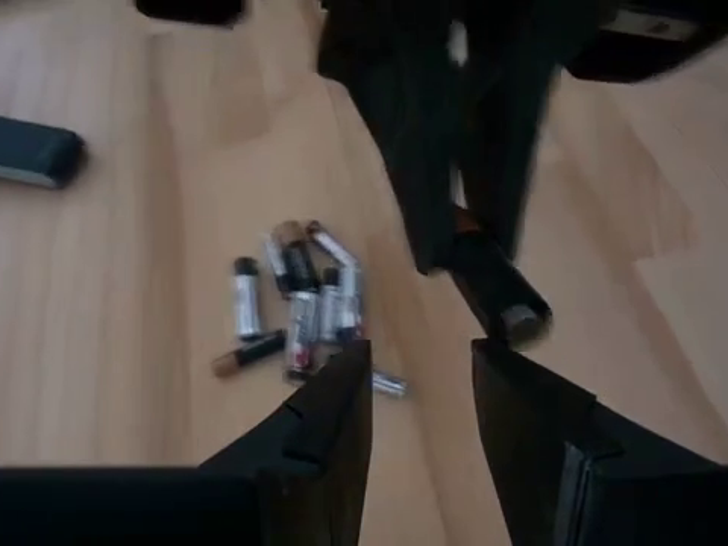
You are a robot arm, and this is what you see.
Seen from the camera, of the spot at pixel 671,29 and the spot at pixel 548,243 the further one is the spot at pixel 548,243.
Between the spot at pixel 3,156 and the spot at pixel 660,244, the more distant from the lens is the spot at pixel 3,156.
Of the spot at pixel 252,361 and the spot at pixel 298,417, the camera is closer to the spot at pixel 298,417.
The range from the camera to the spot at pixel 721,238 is 11 inches.
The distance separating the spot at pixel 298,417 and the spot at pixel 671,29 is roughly 7 inches.
